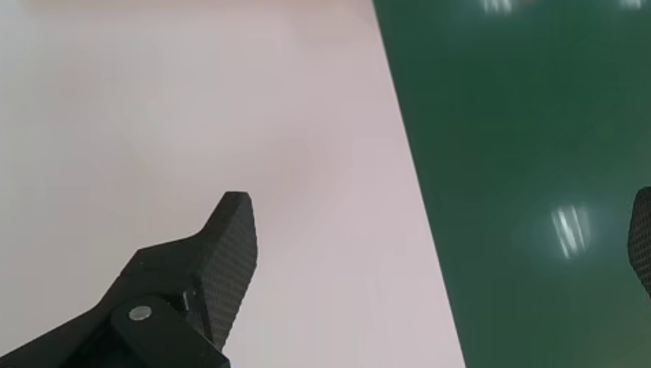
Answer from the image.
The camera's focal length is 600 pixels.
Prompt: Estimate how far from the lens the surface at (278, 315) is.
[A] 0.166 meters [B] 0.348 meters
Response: [B]

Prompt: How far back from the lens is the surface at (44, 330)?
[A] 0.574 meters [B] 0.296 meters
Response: [B]

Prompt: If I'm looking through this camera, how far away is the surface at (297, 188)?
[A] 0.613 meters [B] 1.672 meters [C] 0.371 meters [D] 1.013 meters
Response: [C]

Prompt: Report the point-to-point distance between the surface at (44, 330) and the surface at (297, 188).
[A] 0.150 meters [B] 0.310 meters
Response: [A]

